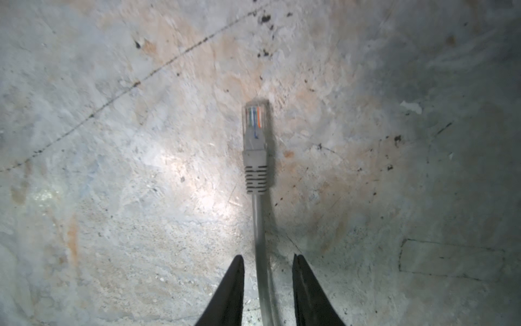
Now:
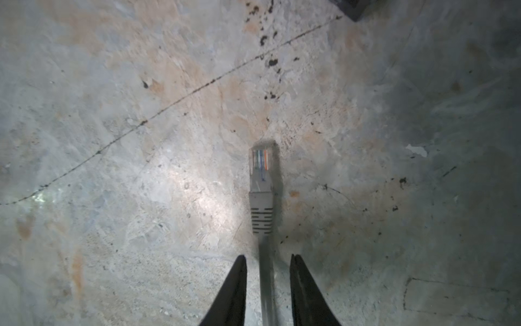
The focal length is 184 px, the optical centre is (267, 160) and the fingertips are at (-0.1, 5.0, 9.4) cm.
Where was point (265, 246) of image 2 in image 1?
[259, 206]
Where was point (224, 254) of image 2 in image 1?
[219, 218]
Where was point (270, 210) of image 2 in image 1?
[264, 168]
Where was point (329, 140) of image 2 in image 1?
[323, 97]
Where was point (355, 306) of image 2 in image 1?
[350, 268]
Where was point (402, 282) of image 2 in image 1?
[397, 243]
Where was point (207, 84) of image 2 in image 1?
[200, 42]
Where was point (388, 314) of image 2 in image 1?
[383, 276]
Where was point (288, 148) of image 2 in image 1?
[282, 107]
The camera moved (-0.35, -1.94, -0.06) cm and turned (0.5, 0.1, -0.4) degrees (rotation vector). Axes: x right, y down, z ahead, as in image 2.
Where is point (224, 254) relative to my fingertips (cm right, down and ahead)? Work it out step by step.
Same point in image 1: (219, 218)
Lens distortion: small
With the camera's turn undone = (219, 218) rotated by (-0.5, -0.1, 0.4) degrees = (218, 219)
Disparity in y = 219 - 254 = -35 px
Pixels from centre = 219 - 160 = 59 px
Depth = (focal length · move down - pixels from centre · move ahead) / disparity = (184 · (-1.94) - 59 · (-0.06)) / (-35) = (-356.96 - (-3.54)) / (-35) = -353.42 / (-35) = 10.1 cm
Right of the camera ≈ -2.4 cm
Down from the camera ≈ 4.9 cm
Offset = (right, down, depth) - fingertips = (-2.4, 4.9, 10.1) - (-0.1, 5.0, 9.4) = (-2.3, -0.1, 0.7) cm
Between the fingers? maybe
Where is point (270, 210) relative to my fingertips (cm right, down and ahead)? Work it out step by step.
Same point in image 1: (264, 168)
Lens distortion: small
With the camera's turn undone = (264, 168) rotated by (-0.5, -0.1, 0.4) degrees = (264, 170)
Disparity in y = 170 - 210 = -40 px
Pixels from centre = 170 - 160 = 10 px
Depth = (focal length · move down - pixels from centre · move ahead) / disparity = (184 · (-1.94) - 10 · (-0.06)) / (-40) = (-356.96 - (-0.6)) / (-40) = -356.36 / (-40) = 8.9 cm
Right of the camera = (x - centre x) · depth / focal length = (270 - 267) · 8.9 / 184 = 0.1 cm
Down from the camera = (y - centre y) · depth / focal length = (210 - 160) · 8.9 / 184 = 2.4 cm
Offset = (right, down, depth) - fingertips = (0.1, 2.4, 8.9) - (-0.1, 5.0, 9.4) = (0.2, -2.6, -0.5) cm
Between the fingers? no
